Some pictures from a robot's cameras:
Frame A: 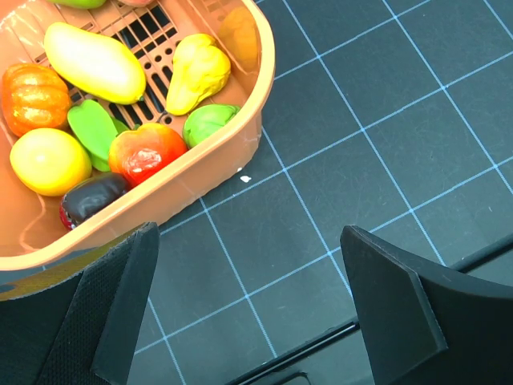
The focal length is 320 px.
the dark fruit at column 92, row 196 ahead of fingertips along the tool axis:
77 millimetres
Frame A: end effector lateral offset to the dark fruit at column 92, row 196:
left 127 millimetres
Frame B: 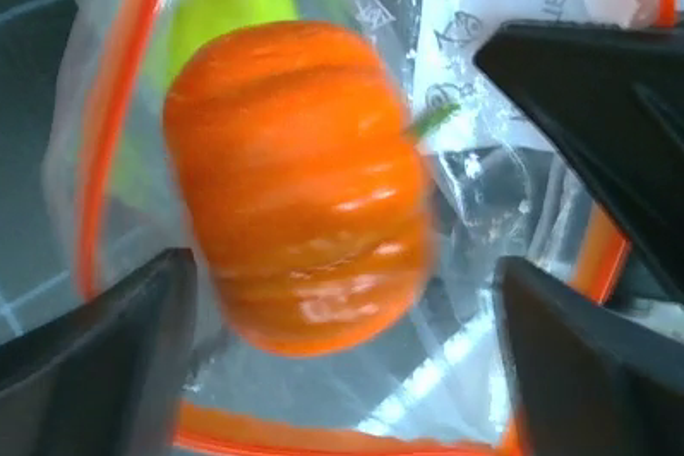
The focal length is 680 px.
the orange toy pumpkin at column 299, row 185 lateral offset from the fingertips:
left 10 millimetres
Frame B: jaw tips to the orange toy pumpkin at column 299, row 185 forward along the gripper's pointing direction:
13 millimetres
